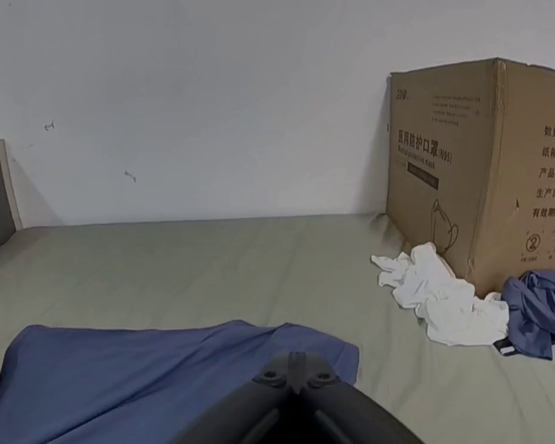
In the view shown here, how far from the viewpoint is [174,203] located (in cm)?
119.2

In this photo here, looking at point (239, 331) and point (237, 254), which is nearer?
point (239, 331)

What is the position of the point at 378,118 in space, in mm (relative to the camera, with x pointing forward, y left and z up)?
(1088, -347, 356)

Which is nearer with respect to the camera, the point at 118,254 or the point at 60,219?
the point at 118,254

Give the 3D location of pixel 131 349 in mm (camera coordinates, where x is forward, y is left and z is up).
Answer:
(536, 261, -225)

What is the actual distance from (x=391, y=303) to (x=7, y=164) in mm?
1505

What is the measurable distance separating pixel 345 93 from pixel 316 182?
32.6 cm

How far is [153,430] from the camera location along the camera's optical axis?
38.0 centimetres

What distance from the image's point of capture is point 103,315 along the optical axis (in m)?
0.635

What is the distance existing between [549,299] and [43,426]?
3.059ft

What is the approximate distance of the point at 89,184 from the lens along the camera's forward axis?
3.818 ft

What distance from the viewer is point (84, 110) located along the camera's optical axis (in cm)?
106.6

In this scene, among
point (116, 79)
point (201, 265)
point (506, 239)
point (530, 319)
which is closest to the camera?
point (530, 319)

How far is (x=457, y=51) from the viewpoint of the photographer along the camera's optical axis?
0.988m

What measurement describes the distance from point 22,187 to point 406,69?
61.76 inches

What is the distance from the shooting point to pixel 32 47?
0.967 m

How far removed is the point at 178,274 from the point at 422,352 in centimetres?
57.6

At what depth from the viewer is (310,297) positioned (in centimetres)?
69.3

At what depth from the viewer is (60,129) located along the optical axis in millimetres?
1088

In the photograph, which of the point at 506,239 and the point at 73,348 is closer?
the point at 73,348

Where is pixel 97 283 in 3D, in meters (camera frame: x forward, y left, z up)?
(0.765, 0.454, -0.153)

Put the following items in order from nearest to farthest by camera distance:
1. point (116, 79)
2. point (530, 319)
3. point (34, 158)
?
point (530, 319), point (116, 79), point (34, 158)

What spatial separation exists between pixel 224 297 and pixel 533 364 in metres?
0.616
